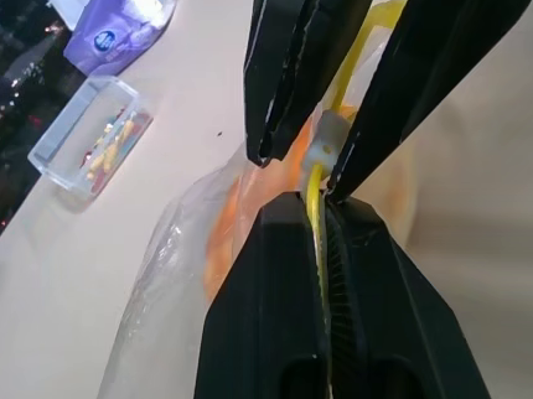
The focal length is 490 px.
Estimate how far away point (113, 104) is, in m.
0.461
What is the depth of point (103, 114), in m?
0.470
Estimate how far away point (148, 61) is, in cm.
52.9
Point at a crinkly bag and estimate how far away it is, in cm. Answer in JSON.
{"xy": [127, 15], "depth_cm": 53.8}
